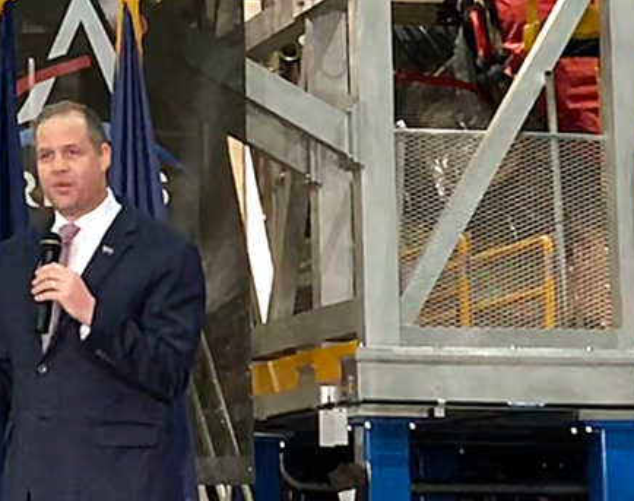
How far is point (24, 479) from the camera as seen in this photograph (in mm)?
11341

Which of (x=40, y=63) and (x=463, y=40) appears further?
(x=463, y=40)

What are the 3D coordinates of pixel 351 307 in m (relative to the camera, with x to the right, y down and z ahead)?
(0.19, 0.31, 13.51)

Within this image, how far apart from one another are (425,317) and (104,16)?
2405mm

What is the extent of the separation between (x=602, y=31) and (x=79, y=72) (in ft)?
9.89

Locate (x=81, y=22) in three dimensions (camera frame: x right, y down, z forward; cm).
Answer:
(-125, -120, 1298)

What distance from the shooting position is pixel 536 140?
533 inches

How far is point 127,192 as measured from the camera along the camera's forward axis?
12.4 metres

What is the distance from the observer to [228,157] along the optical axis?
43.0 feet

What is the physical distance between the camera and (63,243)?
36.5 feet

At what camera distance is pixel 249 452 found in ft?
41.8

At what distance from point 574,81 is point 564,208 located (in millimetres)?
1505

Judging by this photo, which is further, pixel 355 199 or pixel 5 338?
pixel 355 199

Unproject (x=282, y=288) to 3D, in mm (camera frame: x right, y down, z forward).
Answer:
(-215, 237, 15410)

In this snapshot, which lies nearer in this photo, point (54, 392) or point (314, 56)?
point (54, 392)

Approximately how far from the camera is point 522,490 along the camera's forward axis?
13991 millimetres

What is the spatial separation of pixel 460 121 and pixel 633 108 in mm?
1866

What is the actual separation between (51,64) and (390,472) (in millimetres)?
2797

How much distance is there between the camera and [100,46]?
512 inches

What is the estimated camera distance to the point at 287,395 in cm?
1453

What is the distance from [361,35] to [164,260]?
9.43 feet
